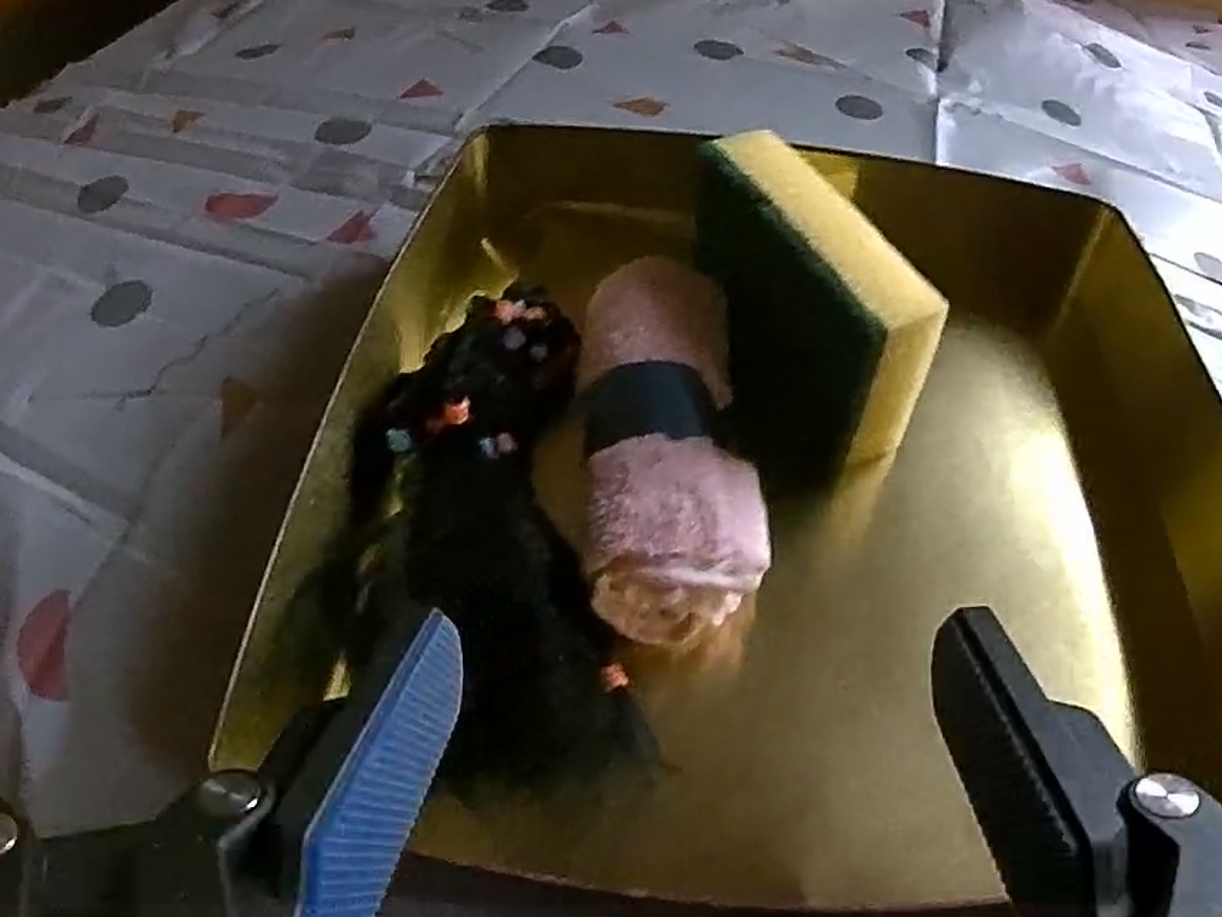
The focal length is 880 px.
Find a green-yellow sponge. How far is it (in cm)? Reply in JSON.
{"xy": [837, 322], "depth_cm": 25.2}
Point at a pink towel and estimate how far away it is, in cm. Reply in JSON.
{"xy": [678, 522], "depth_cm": 22.8}
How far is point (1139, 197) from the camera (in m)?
0.469
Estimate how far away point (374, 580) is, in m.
0.224
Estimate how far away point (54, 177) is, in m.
0.375
